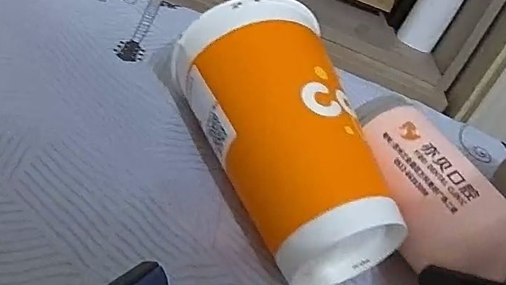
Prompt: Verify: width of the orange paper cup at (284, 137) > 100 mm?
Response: No.

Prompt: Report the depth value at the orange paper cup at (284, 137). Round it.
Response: Roughly 24 cm.

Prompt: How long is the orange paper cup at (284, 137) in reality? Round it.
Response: Roughly 15 cm.

